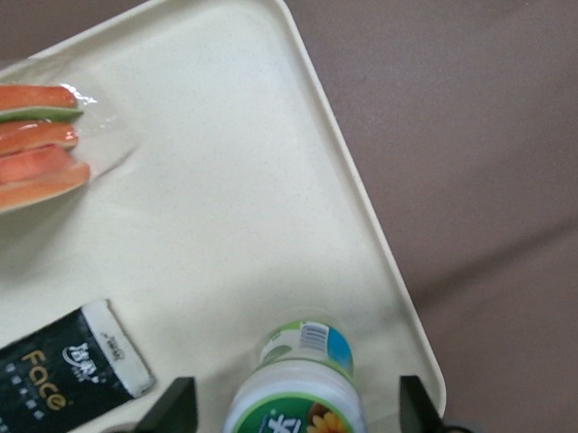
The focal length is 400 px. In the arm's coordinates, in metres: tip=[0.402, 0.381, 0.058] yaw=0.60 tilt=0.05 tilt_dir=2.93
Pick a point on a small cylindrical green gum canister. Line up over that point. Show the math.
Small cylindrical green gum canister: pixel (297, 418)
Going straight down, the gripper lands at: (301, 384)
Error right in the picture ≈ 0.000 m
Error up in the picture ≈ -0.006 m
Picture right, in the arm's axes = (cos(yaw), sin(yaw)) = (cos(0.60), sin(0.60)) = (0.825, 0.565)
Picture up, in the arm's axes = (-sin(yaw), cos(yaw)) = (-0.565, 0.825)
Move = error right × picture right + error up × picture up = 0.000 × (0.825, 0.565) + (-0.006) × (-0.565, 0.825) = (0.003, -0.005) m
Target = tip + move = (0.402, 0.381) + (0.003, -0.005) = (0.405, 0.376) m
Distance to move = √(0.003² + (-0.005)²) = 0.006 m
Lined up already (within 0.02 m)? 0.006 < 0.02, so yes
